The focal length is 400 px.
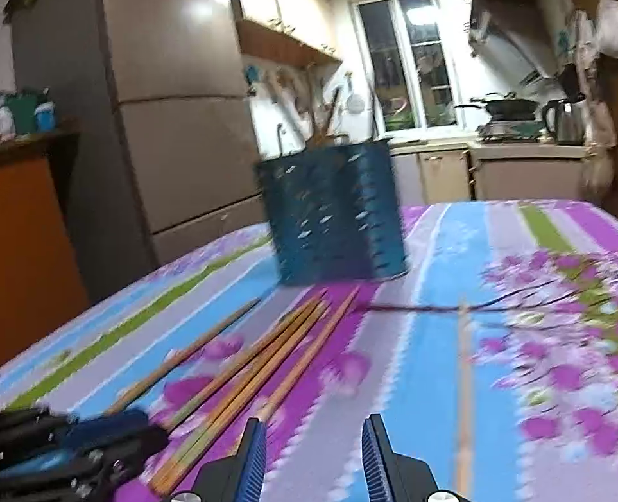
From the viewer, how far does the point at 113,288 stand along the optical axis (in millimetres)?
1071

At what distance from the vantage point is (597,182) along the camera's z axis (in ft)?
3.694

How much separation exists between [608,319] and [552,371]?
0.287ft

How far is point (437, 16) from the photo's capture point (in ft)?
9.786

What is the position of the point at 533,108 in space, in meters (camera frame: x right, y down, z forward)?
(1.197, -0.830, 1.812)

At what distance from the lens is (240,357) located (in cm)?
28.6

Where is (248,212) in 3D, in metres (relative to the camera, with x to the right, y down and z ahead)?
(-0.194, -0.128, 1.271)

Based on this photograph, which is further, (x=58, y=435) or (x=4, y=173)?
(x=4, y=173)

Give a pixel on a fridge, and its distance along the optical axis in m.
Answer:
[160,99], 0.952 m

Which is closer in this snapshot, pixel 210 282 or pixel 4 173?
pixel 210 282

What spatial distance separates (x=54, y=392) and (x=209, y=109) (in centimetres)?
100.7

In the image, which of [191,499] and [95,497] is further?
[95,497]

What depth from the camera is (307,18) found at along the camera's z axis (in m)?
2.575

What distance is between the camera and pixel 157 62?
0.940 m

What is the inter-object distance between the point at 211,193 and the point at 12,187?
57.1 centimetres

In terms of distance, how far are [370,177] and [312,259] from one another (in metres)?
0.106

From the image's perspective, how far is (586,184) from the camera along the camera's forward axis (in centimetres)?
120.1

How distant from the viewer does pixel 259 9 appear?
1924 mm

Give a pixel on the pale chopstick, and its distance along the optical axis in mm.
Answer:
(464,394), 191 mm
